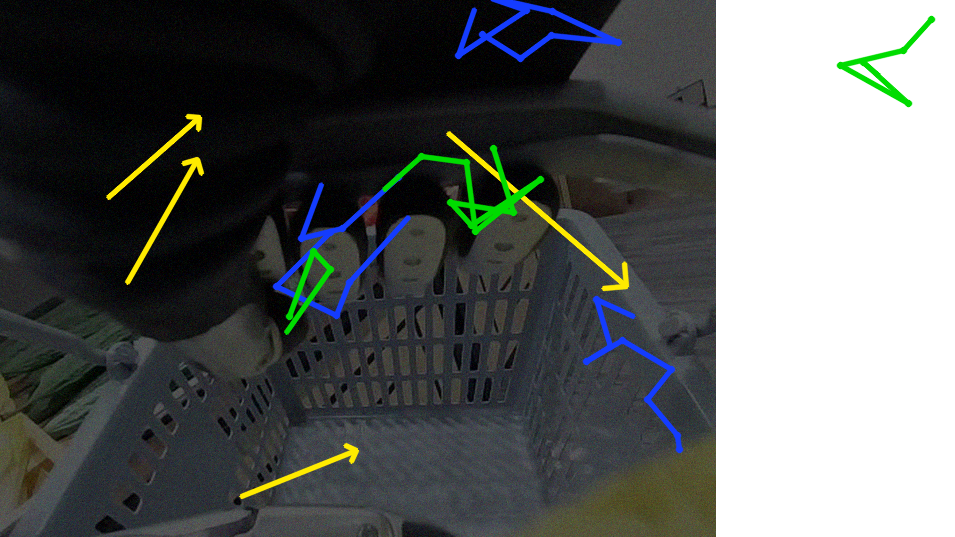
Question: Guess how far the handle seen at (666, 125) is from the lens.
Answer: 71 millimeters

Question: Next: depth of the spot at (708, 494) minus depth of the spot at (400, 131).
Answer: 27 millimeters

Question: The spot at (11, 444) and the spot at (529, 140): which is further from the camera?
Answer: the spot at (11, 444)

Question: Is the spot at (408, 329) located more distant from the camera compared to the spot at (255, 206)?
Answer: yes

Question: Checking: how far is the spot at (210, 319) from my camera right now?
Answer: 76 millimeters

